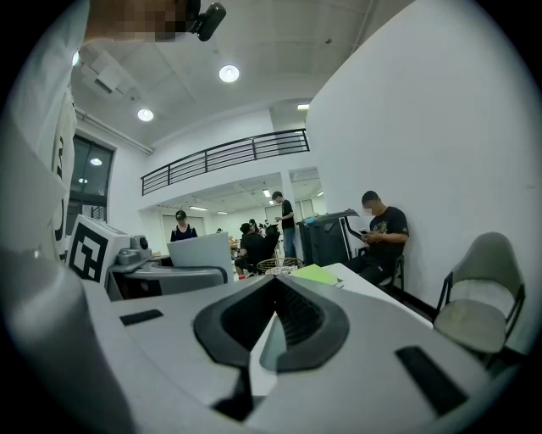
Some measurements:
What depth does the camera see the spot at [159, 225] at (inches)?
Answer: approx. 171.8 in
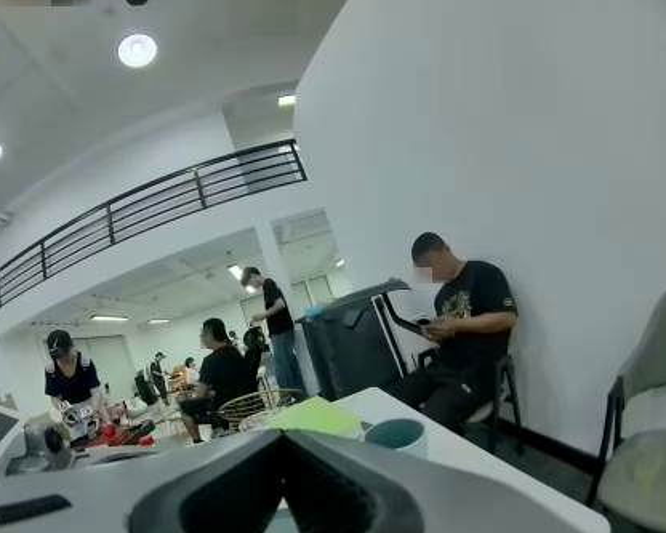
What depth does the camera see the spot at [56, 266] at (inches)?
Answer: approx. 94.1 in
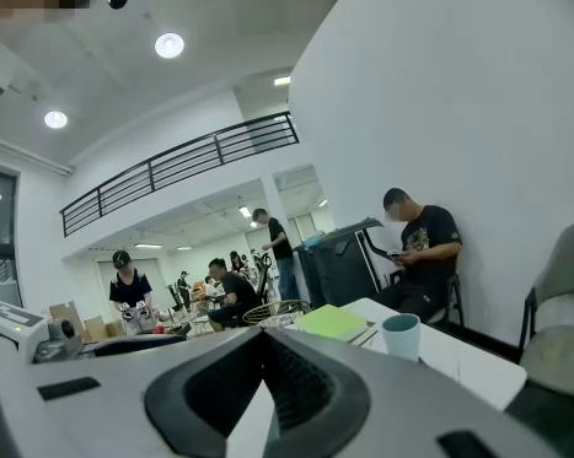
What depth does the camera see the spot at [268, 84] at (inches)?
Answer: approx. 180.0 in
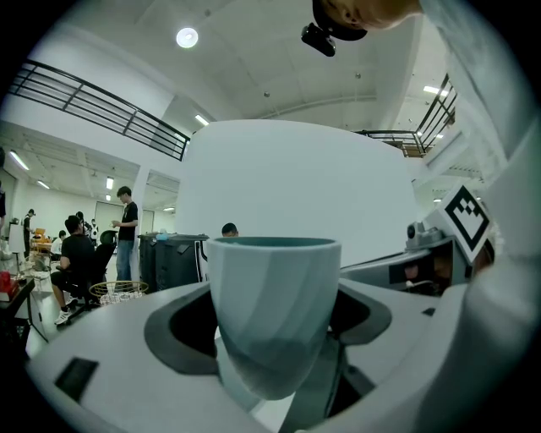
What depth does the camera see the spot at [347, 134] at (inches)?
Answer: approx. 49.7 in
